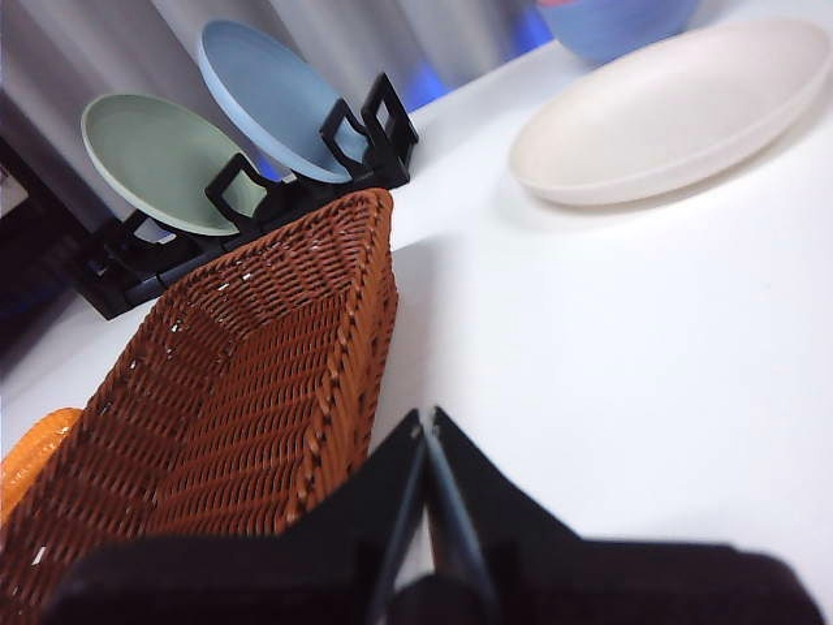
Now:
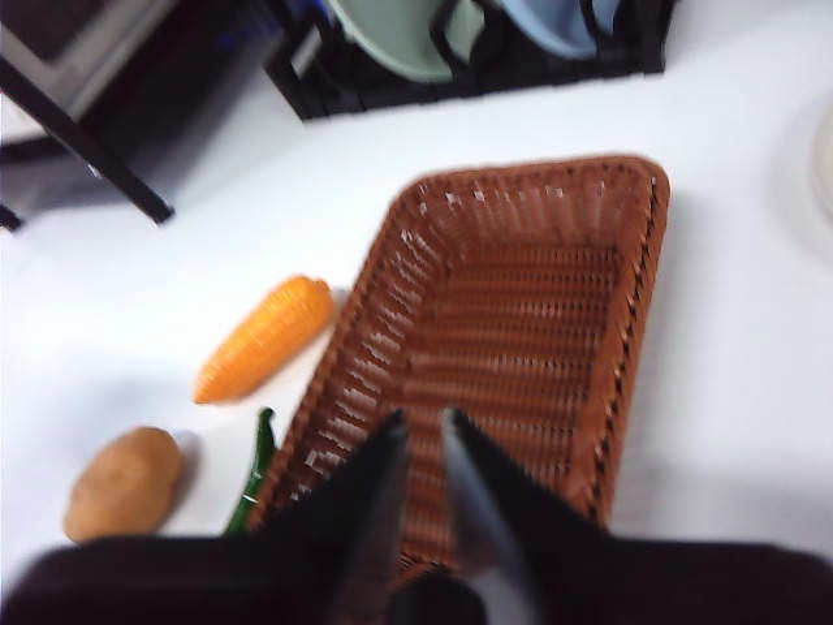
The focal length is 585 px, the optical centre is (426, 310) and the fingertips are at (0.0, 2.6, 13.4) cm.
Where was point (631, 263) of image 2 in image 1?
[359, 265]
